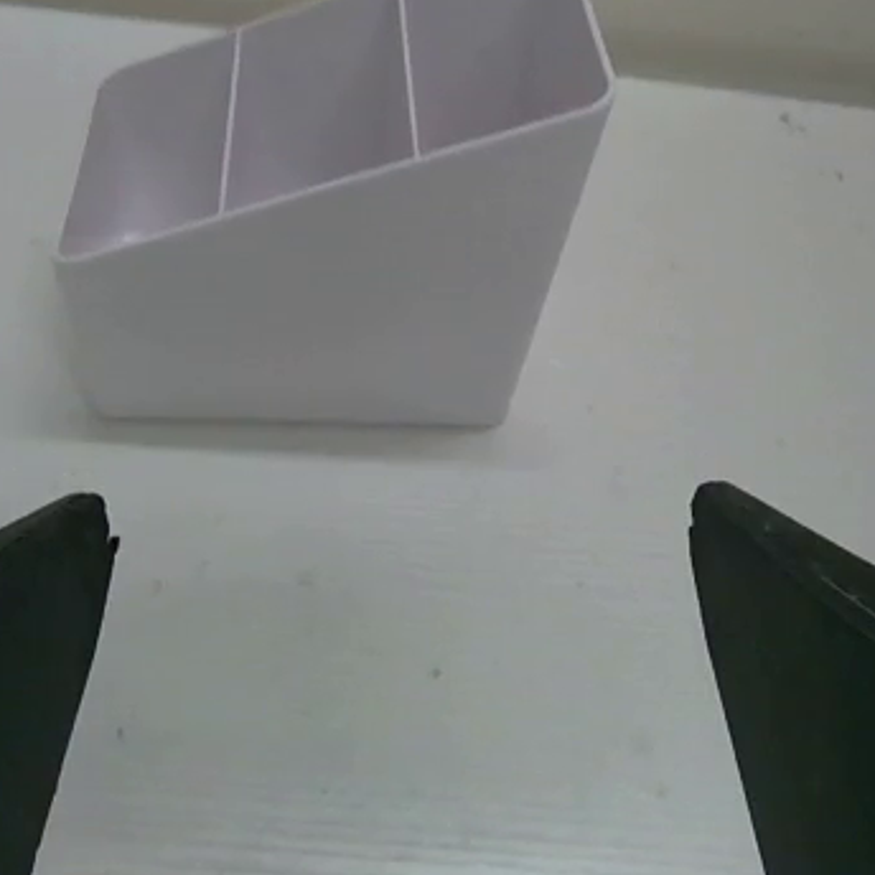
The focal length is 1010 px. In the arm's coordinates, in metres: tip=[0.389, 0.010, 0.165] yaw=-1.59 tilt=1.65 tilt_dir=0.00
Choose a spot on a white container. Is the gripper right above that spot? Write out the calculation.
White container: at (324, 202)
Where the gripper would land: (349, 851)
Offset right in the image ≈ -0.021 m
Offset up in the image ≈ 0.133 m
Image right, in the arm's axes = (cos(yaw), sin(yaw)) = (cos(-1.59), sin(-1.59)) = (-0.019, -1.000)
Image up, in the arm's axes = (-sin(yaw), cos(yaw)) = (1.000, -0.019)
Move = offset right × image right + offset up × image up = -0.021 × (-0.019, -1.000) + 0.133 × (1.000, -0.019) = (0.133, 0.018) m
New position = tip + move = (0.389, 0.010) + (0.133, 0.018) = (0.522, 0.028) m
Distance to move = √(0.133² + 0.018²) = 0.134 m
Lined up (within 0.02 m)? 0.134 ≥ 0.02, so no
